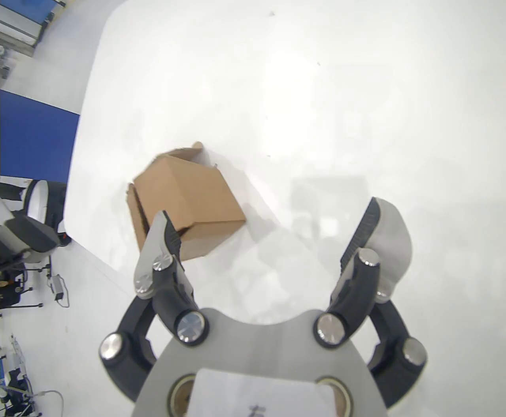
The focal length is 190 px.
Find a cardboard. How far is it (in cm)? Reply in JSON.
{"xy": [201, 206], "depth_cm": 17.3}
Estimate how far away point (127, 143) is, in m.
0.34
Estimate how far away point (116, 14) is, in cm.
42.8
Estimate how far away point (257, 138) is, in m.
0.22
